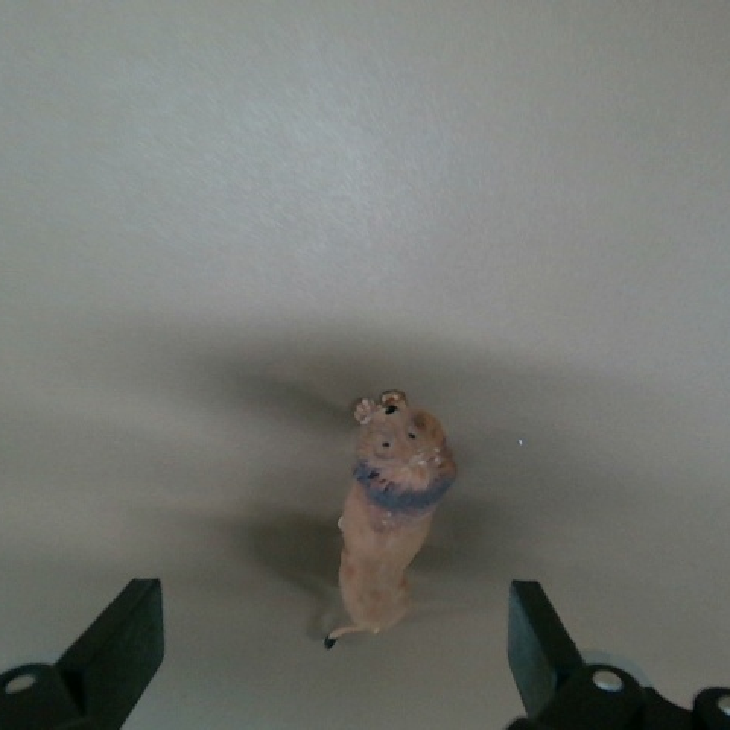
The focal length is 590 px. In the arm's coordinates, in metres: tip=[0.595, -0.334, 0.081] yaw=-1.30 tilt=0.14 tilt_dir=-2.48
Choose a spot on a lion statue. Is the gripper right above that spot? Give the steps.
Lion statue: pixel (393, 510)
Where the gripper would land: (338, 511)
Error right in the image ≈ 0.018 m
Error up in the image ≈ 0.012 m
Image right, in the arm's axes = (cos(yaw), sin(yaw)) = (cos(-1.30), sin(-1.30)) = (0.267, -0.964)
Image up, in the arm's axes = (-sin(yaw), cos(yaw)) = (0.964, 0.267)
Move = error right × image right + error up × image up = 0.018 × (0.267, -0.964) + 0.012 × (0.964, 0.267) = (0.016, -0.014) m
New position = tip + move = (0.595, -0.334) + (0.016, -0.014) = (0.611, -0.348) m
Distance to move = √(0.016² + (-0.014)²) = 0.021 m
Lined up (within 0.02 m)? 0.021 ≥ 0.02, so no
